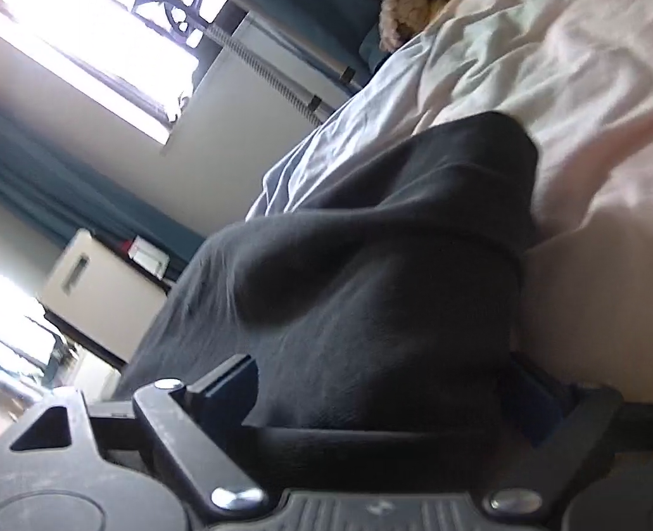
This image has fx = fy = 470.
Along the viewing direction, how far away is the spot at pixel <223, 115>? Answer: 1609 millimeters from the camera.
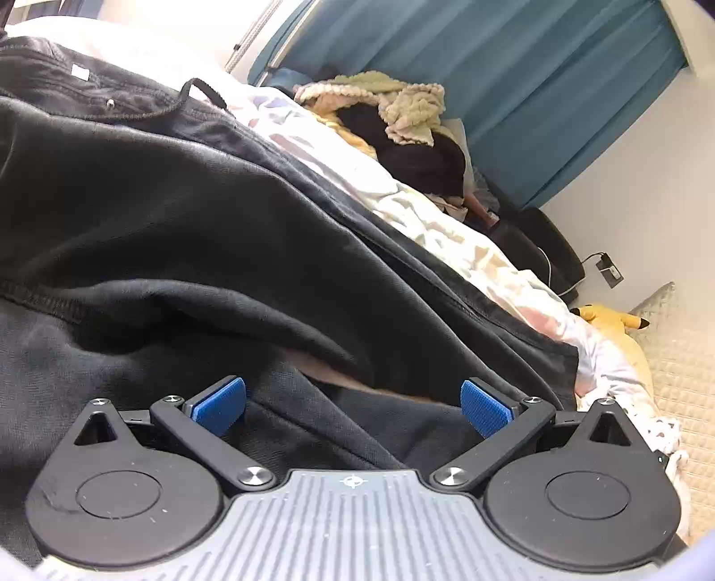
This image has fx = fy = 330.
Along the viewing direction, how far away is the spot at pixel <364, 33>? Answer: 1071 millimeters from the camera.
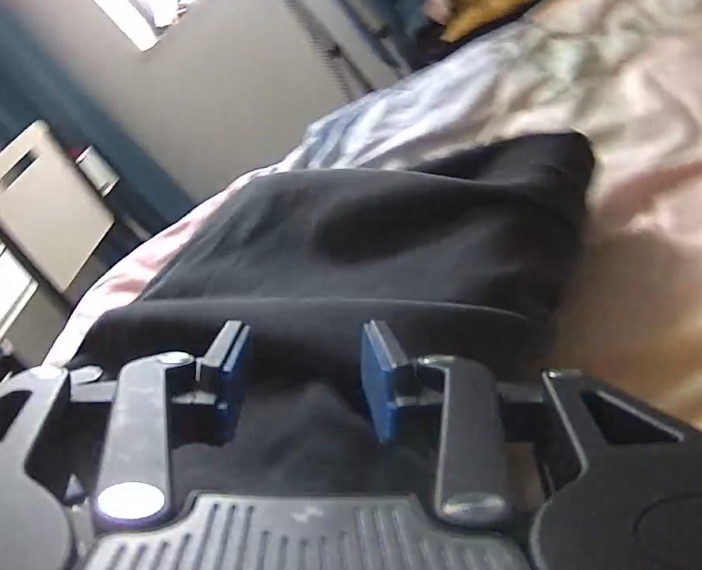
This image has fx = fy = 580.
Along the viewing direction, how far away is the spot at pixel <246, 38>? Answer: 1616 millimeters from the camera.
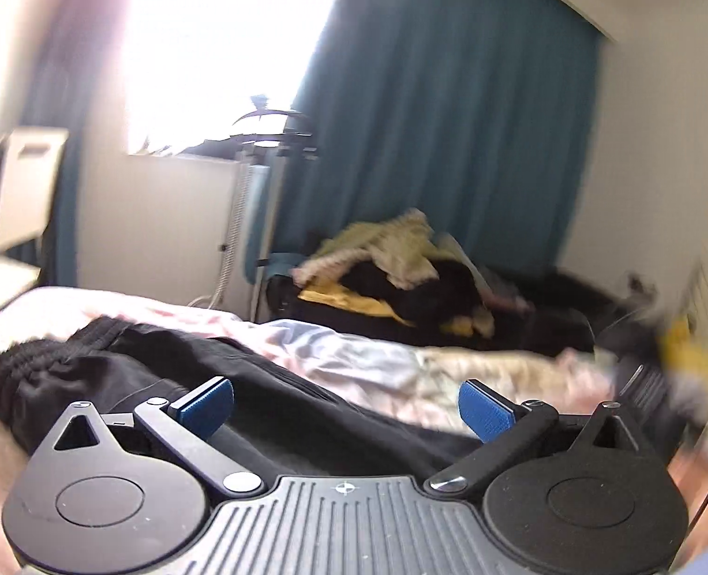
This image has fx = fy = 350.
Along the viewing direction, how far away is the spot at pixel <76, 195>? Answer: 1281 millimeters from the camera.
